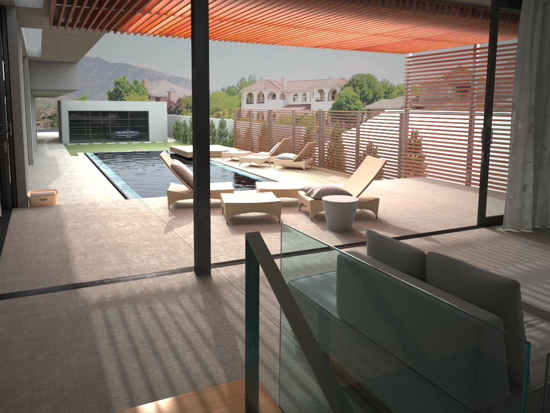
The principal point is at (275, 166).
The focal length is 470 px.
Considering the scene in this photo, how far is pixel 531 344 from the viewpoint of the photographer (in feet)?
7.59

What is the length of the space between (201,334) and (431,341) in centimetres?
212

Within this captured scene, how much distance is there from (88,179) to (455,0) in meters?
9.30

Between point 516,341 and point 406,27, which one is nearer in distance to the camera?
point 516,341

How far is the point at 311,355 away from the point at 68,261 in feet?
12.4

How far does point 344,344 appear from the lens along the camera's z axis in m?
1.89

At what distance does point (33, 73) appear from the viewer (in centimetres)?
1559

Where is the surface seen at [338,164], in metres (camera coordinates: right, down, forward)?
(1.86, -0.07, 13.84)

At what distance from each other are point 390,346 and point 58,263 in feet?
13.2

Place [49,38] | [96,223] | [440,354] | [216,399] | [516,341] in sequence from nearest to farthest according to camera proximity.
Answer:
[516,341], [440,354], [216,399], [96,223], [49,38]

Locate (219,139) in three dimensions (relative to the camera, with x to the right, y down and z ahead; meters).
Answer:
(-2.86, -1.43, 24.67)

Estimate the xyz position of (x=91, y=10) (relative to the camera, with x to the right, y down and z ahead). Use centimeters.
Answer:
(-239, -203, 618)

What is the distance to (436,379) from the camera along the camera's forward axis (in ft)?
4.73

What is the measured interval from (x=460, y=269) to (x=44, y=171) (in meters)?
13.2

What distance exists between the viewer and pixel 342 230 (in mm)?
6002

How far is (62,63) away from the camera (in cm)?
1594

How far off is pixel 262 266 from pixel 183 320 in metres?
1.72

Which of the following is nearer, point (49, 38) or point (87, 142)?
point (49, 38)

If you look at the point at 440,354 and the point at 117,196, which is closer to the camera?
the point at 440,354

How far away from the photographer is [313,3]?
5680 millimetres

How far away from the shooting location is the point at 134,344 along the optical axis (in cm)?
309

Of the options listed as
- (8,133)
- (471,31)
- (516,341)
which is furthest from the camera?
(471,31)

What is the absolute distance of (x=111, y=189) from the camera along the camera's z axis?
34.5 ft
